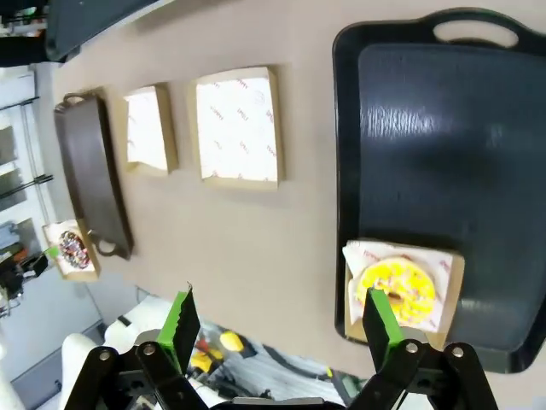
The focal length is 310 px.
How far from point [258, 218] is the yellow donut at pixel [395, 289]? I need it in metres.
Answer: 0.208
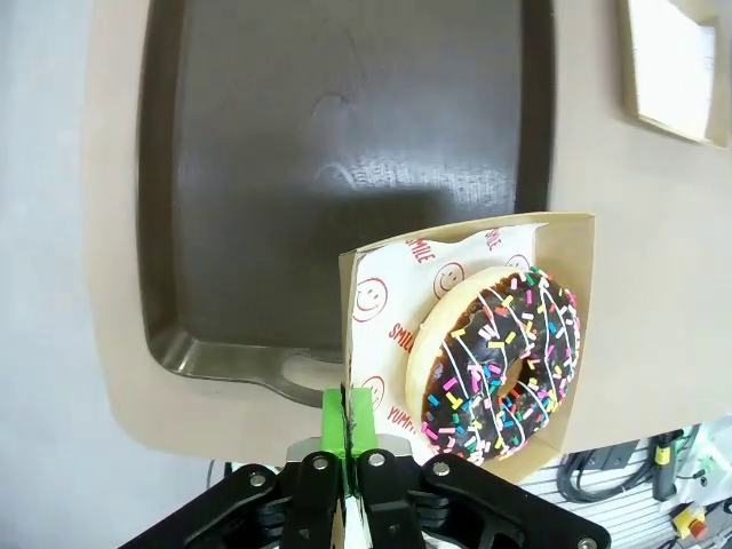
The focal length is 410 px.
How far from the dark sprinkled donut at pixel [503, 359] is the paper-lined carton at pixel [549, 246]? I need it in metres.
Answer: 0.063
